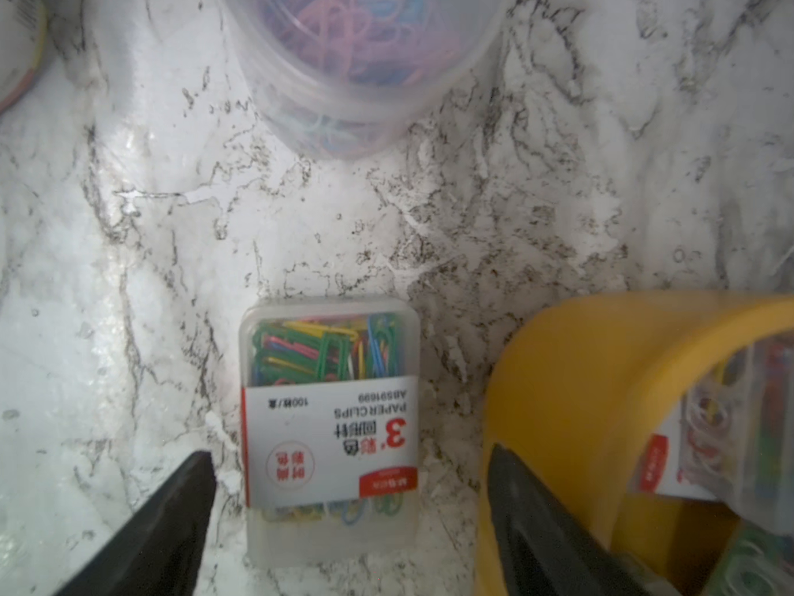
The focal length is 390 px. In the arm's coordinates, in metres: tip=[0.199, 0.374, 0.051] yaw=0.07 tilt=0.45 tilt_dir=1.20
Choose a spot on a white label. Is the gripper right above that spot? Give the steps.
White label: at (330, 436)
Where the gripper would land: (345, 446)
Gap right in the image ≈ -0.004 m
Gap up in the image ≈ 0.003 m
Image right, in the arm's axes = (cos(yaw), sin(yaw)) = (cos(0.07), sin(0.07)) = (0.998, 0.070)
Image up, in the arm's axes = (-sin(yaw), cos(yaw)) = (-0.070, 0.998)
Move = gap right * image right + gap up * image up = -0.004 * (0.998, 0.070) + 0.003 * (-0.070, 0.998) = (-0.004, 0.003) m
New position = tip + move = (0.199, 0.374) + (-0.004, 0.003) = (0.195, 0.377) m
Length of the move = sqrt((-0.004)^2 + 0.003^2) = 0.005 m
Lined up (within 0.02 m)? 0.005 < 0.02, so yes
